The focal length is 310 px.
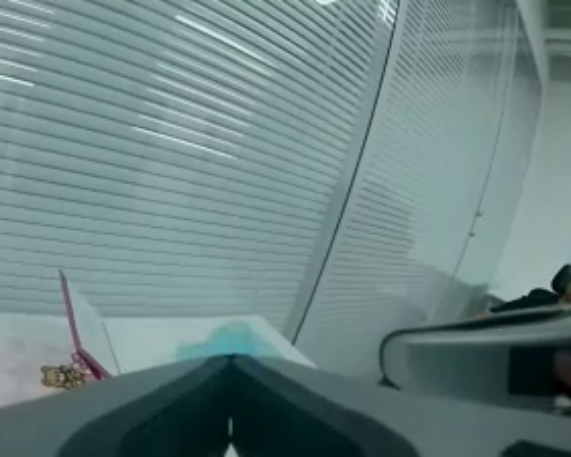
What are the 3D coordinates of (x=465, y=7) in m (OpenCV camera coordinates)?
(0.703, -0.796, 0.928)

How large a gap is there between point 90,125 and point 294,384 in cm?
44.5

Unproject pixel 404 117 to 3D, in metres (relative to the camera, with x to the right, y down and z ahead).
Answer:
(0.347, -0.311, 0.837)

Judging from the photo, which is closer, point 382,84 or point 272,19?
point 272,19

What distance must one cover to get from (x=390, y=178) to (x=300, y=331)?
493mm

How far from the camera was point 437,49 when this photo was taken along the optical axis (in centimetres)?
86.2

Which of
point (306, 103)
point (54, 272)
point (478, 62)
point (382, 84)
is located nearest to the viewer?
point (54, 272)

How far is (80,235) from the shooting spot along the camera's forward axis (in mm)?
412

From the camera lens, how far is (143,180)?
0.452 meters

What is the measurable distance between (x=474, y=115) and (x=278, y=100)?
101.1 centimetres

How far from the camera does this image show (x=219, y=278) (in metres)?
0.616

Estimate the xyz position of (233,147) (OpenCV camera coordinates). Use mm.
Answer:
(-92, -147, 539)

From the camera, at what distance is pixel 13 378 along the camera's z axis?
23.9 centimetres

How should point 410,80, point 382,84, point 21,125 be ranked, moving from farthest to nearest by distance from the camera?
1. point 410,80
2. point 382,84
3. point 21,125

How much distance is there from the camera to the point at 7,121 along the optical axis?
0.294 metres

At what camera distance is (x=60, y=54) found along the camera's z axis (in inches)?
12.20

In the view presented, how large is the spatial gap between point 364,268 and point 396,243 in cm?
16.8

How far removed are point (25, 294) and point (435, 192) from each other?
1212mm

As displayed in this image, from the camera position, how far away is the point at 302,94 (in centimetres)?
59.8

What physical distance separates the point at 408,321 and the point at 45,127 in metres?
1.433

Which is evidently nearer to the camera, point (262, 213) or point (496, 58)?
point (262, 213)

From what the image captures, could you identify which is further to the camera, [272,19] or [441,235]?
[441,235]

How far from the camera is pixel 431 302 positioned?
142.9 cm
